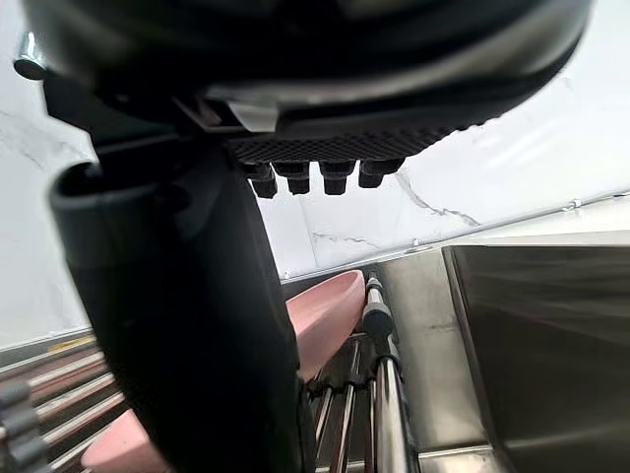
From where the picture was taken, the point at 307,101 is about 52mm away.
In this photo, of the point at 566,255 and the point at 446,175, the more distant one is the point at 446,175.
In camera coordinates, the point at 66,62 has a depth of 45mm.
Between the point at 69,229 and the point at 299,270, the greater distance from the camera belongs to the point at 299,270.
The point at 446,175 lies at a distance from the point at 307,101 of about 417mm.
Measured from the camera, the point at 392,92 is 50mm away.
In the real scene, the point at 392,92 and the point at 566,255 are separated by 148mm, point to point.
